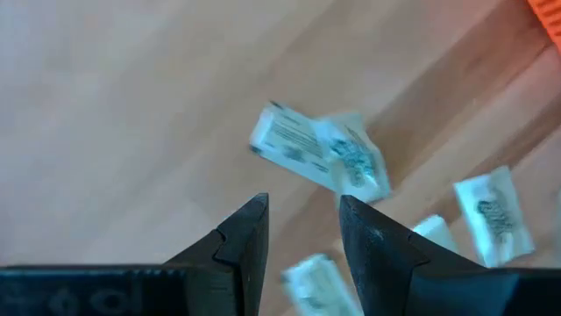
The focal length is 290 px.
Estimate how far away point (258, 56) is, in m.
0.18
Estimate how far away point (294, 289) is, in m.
0.19
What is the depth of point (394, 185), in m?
0.19
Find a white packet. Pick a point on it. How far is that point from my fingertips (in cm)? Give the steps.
Where the fingertips would meet: at (308, 211), depth ≈ 11.0 cm
White packet: at (486, 192), depth ≈ 18.7 cm
Forward = object depth - fingertip depth = 18.7 - 11.0 = 7.7 cm
Right of the fingertips ≈ 12.5 cm
Down from the fingertips ≈ 0.2 cm
Distance = sqrt(forward^2 + right^2 + down^2) = sqrt(7.7^2 + 12.5^2 + 0.2^2) = 14.7 cm
